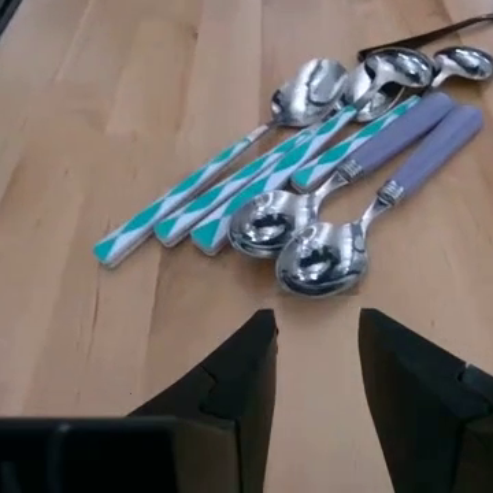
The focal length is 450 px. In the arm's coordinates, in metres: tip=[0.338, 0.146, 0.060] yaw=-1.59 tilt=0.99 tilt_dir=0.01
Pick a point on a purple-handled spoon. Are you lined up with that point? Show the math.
Purple-handled spoon: at (322, 258)
Spot straight below the gripper: (319, 410)
Error right in the picture ~ 0.003 m
Error up in the picture ~ 0.059 m
Picture right, in the arm's axes = (cos(yaw), sin(yaw)) = (cos(-1.59), sin(-1.59)) = (-0.019, -1.000)
Picture up, in the arm's axes = (-sin(yaw), cos(yaw)) = (1.000, -0.019)
Move = error right * picture right + error up * picture up = 0.003 * (-0.019, -1.000) + 0.059 * (1.000, -0.019) = (0.059, -0.004) m
Target = tip + move = (0.338, 0.146) + (0.059, -0.004) = (0.397, 0.142) m
Distance to move = sqrt(0.059**2 + (-0.004)**2) = 0.059 m
Lined up (within 0.02 m)? 0.059 >= 0.02, so no
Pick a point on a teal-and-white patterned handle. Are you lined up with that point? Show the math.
Teal-and-white patterned handle: at (125, 238)
Spot straight below the gripper: (319, 410)
Error right in the picture ~ -0.089 m
Error up in the picture ~ 0.077 m
Picture right, in the arm's axes = (cos(yaw), sin(yaw)) = (cos(-1.59), sin(-1.59)) = (-0.019, -1.000)
Picture up, in the arm's axes = (-sin(yaw), cos(yaw)) = (1.000, -0.019)
Move = error right * picture right + error up * picture up = -0.089 * (-0.019, -1.000) + 0.077 * (1.000, -0.019) = (0.079, 0.088) m
Target = tip + move = (0.338, 0.146) + (0.079, 0.088) = (0.417, 0.234) m
Distance to move = sqrt(0.079**2 + 0.088**2) = 0.118 m
Lined up (within 0.02 m)? 0.118 >= 0.02, so no
